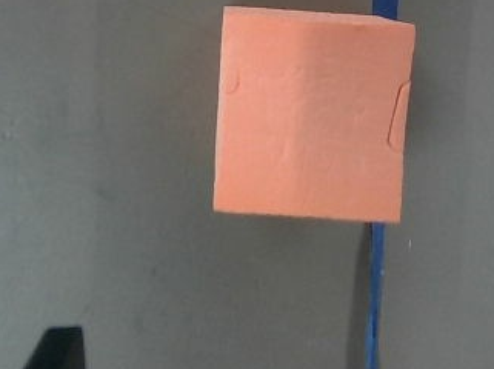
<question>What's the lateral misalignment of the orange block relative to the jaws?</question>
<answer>Around 0.3 inches right.</answer>
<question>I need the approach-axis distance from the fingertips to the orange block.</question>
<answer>About 2.5 inches.</answer>
